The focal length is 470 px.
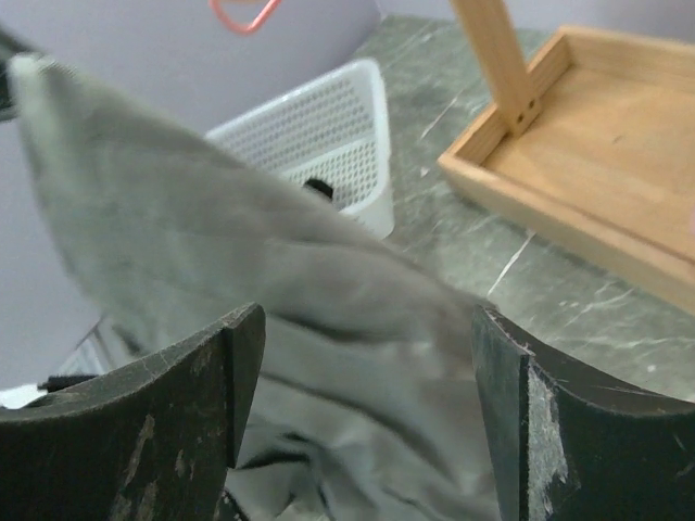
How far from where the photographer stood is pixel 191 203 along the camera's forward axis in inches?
9.81

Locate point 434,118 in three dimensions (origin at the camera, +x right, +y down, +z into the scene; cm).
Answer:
(12.4, -20.0, 65.5)

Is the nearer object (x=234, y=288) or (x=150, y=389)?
(x=150, y=389)

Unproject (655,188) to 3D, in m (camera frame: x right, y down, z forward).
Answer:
(0.303, -0.071, 0.437)

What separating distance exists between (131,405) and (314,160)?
2.235ft

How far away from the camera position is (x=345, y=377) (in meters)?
0.30

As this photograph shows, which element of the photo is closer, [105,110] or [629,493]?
[629,493]

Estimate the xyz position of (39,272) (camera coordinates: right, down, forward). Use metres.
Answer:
(-0.449, 0.018, 0.723)

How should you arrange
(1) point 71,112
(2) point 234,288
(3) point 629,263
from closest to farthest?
1. (1) point 71,112
2. (2) point 234,288
3. (3) point 629,263

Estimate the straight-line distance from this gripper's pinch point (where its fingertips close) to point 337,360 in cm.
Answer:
15.2

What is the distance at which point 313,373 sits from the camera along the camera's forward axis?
0.30 meters

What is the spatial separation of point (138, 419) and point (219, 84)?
30.35 inches

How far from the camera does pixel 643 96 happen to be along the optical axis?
19.45 inches

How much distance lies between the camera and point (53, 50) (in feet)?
2.04

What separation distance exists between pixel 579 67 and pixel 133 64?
602 millimetres

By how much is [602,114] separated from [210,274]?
18.57 inches

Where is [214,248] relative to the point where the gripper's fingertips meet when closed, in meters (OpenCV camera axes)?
(-0.077, -0.025, 0.109)

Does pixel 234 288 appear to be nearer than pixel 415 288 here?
Yes

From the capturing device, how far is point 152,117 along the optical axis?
23.7 centimetres

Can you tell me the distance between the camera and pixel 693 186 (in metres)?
0.42

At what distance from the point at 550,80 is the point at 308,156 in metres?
0.36

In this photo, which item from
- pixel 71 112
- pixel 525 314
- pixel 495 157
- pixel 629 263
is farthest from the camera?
pixel 495 157

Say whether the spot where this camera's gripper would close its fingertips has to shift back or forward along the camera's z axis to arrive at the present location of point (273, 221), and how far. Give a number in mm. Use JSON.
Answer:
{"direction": "forward", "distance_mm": 121}

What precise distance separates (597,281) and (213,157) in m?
0.36

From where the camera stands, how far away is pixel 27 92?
0.22 meters

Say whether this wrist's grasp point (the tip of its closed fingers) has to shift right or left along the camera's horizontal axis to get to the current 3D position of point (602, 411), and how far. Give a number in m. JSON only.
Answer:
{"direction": "right", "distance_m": 0.027}

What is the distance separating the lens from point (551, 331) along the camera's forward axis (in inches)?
16.80
